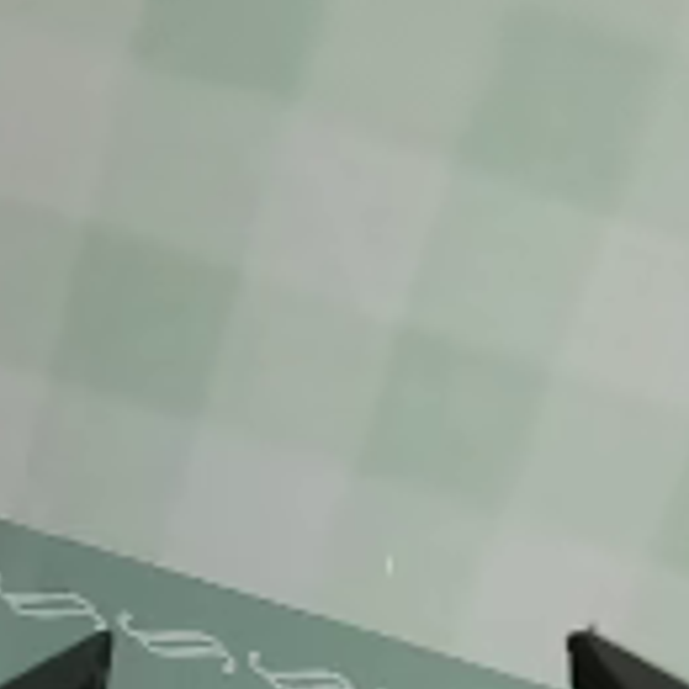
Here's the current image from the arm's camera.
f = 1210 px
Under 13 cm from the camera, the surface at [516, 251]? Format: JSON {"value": false}
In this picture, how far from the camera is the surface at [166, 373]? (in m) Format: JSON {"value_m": 0.306}
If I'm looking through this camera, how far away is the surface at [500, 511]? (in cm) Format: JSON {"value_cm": 31.1}
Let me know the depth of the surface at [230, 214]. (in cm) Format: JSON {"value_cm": 29.7}
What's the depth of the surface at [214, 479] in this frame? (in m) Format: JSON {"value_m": 0.311}
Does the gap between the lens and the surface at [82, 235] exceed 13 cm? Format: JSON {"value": true}
